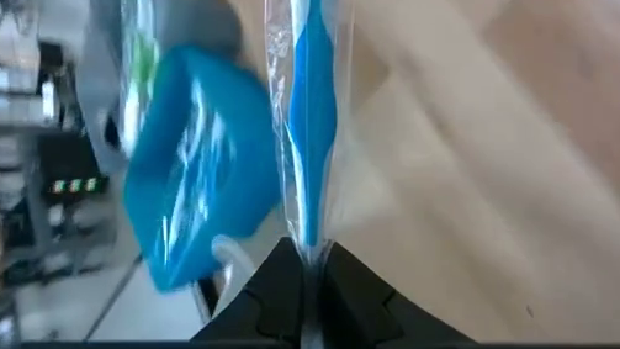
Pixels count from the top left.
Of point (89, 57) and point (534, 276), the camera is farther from point (89, 57).
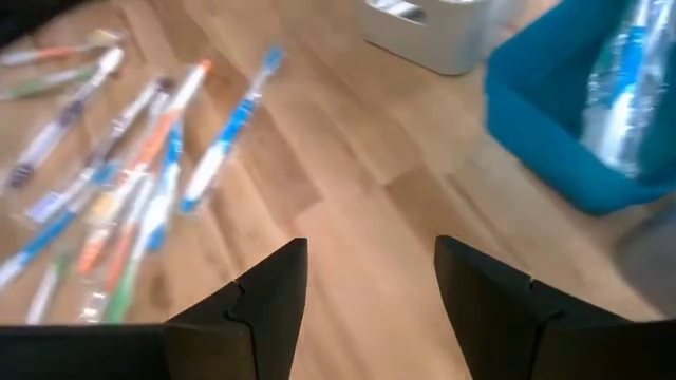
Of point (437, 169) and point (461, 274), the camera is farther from point (437, 169).
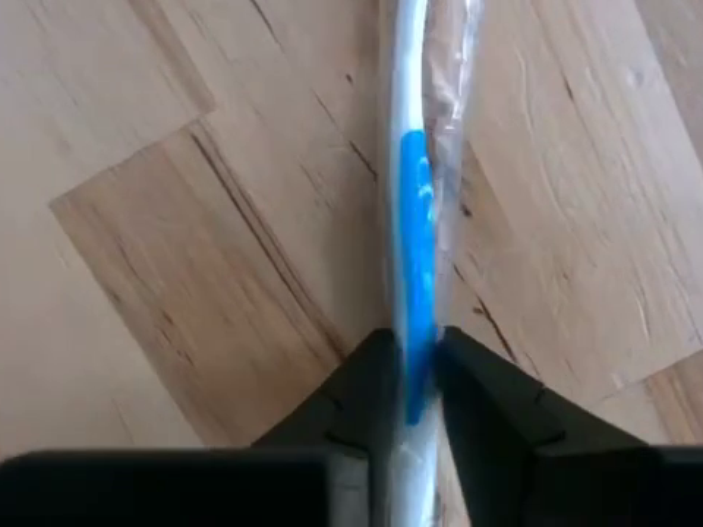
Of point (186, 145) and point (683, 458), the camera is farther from point (186, 145).
